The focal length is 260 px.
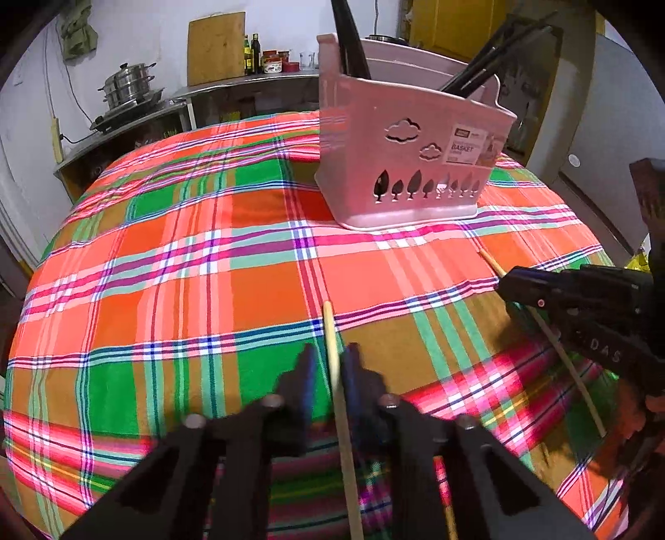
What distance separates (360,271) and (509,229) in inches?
6.54

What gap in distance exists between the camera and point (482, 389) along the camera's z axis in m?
0.11

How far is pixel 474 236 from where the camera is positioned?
0.19m

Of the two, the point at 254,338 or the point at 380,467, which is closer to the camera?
the point at 380,467

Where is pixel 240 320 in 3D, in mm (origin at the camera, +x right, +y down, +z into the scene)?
(-49, 19, 135)

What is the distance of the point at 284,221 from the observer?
18.3 centimetres

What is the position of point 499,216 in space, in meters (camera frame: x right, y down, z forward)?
(0.173, -0.070, 0.210)

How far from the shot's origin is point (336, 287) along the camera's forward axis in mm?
152

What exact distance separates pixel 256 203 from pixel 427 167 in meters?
0.13

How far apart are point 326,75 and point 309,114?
303 mm

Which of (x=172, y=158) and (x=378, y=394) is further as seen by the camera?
(x=172, y=158)

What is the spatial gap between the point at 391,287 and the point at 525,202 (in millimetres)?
246

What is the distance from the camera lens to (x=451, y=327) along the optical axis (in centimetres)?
13.8

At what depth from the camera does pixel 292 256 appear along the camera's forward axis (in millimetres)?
164

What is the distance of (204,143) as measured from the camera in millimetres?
321

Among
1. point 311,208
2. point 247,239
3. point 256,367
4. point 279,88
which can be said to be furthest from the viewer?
point 279,88

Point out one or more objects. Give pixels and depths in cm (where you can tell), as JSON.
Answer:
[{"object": "pink chopstick basket", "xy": [416, 166], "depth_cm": 15.5}, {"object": "plaid tablecloth", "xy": [208, 270], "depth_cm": 15.2}, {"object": "wooden cutting board", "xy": [216, 46]}]

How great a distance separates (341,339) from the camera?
132 millimetres
